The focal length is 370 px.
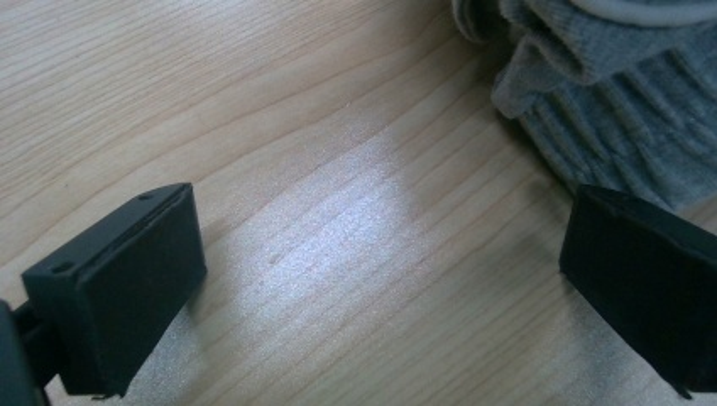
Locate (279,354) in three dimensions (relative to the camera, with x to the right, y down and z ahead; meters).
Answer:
(-0.019, 0.037, 0.090)

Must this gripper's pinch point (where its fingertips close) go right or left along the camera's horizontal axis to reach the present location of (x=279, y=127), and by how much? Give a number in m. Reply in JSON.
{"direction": "left", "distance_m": 0.034}

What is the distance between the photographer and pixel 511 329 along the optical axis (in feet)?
0.304

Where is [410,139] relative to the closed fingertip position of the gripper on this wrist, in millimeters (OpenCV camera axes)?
(6, -22, 1)

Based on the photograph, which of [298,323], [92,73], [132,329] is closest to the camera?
[132,329]

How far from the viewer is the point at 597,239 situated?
0.076m

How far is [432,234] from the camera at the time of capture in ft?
0.334

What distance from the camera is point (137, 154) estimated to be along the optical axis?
0.110 metres

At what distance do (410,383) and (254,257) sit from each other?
0.167ft

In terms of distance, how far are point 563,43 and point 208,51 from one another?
0.109 metres

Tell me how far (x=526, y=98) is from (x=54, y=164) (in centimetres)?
13.4

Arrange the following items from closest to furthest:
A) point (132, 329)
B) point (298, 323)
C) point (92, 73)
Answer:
point (132, 329) → point (298, 323) → point (92, 73)

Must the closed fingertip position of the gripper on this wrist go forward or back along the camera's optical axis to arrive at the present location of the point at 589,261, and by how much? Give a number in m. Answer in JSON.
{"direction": "back", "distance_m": 0.033}

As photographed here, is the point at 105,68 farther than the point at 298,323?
Yes

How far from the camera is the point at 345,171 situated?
0.357ft

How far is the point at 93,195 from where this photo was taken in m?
0.105

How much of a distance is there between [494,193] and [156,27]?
0.128 metres

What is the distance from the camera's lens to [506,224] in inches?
4.05

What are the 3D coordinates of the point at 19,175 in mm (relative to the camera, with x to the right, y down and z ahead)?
(-100, -8, 107)

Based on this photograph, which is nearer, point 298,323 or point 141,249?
point 141,249

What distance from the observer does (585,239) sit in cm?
8.0

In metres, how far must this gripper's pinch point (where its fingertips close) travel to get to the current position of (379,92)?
0.039

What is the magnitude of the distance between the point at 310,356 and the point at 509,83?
0.082 m

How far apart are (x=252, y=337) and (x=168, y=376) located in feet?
0.071

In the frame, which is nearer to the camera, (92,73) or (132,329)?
(132,329)

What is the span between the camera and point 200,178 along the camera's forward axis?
4.24 inches

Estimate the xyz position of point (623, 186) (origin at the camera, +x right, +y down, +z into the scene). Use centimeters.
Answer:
(6.6, -0.4, 9.1)
